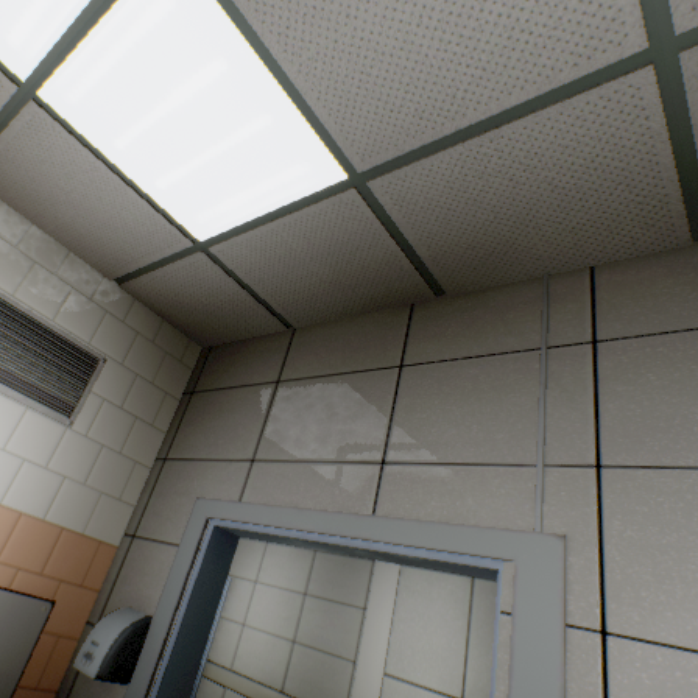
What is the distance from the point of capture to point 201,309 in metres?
3.13

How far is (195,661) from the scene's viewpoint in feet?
7.74

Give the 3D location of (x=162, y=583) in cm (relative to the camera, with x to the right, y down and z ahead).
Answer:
(-98, 123, 252)

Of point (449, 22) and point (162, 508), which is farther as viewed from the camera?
point (162, 508)

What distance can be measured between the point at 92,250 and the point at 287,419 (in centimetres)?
154

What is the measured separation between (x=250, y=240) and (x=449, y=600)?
161 inches

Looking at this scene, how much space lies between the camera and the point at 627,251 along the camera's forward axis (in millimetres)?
2077

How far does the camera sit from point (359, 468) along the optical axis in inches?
88.6

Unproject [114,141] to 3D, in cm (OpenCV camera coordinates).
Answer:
(-103, -91, 206)

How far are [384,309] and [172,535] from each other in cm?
171

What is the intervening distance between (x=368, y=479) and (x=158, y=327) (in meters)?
1.93

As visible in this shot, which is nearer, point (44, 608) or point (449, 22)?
point (449, 22)

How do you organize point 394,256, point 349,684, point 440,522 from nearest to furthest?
point 440,522 < point 394,256 < point 349,684

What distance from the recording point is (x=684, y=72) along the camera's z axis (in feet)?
4.89

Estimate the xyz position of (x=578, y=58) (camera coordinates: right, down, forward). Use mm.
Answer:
(642, -828, 1499)

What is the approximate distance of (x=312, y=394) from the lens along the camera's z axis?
105 inches

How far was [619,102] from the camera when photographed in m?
1.59

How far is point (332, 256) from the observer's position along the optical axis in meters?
2.44

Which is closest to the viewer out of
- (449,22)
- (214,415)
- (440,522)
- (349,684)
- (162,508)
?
(449,22)

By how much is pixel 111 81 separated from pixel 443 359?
179 centimetres

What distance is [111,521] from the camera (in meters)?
2.87

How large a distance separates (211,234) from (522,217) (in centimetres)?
145

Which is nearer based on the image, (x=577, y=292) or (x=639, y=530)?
(x=639, y=530)
